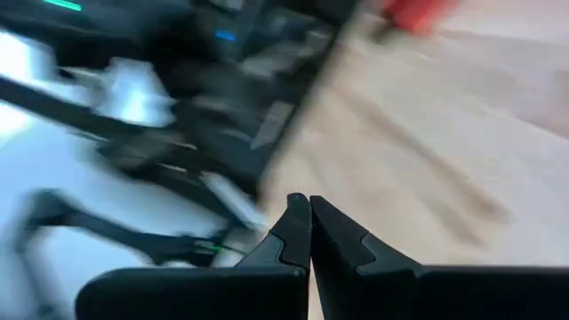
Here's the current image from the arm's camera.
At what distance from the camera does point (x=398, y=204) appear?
The depth is 22.5 centimetres.

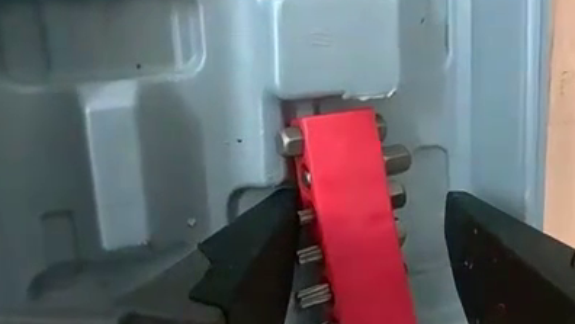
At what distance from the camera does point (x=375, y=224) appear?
The depth is 9.8 centimetres.

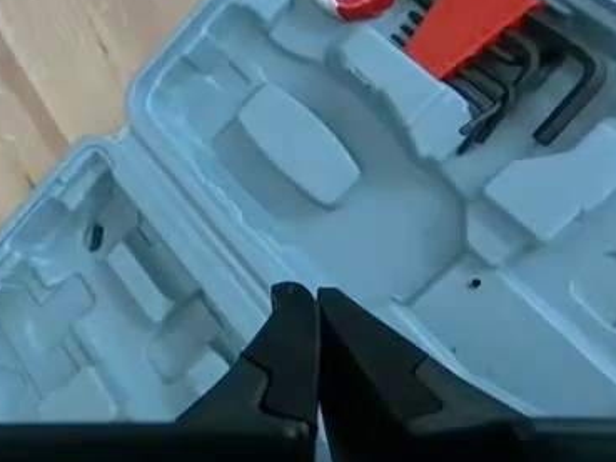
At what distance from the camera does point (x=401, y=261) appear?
The depth is 16.9 centimetres.

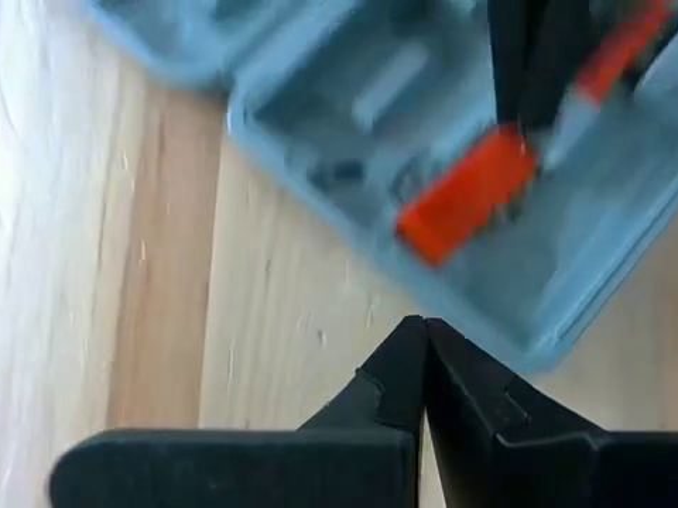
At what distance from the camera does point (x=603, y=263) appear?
The depth is 13.8 centimetres.

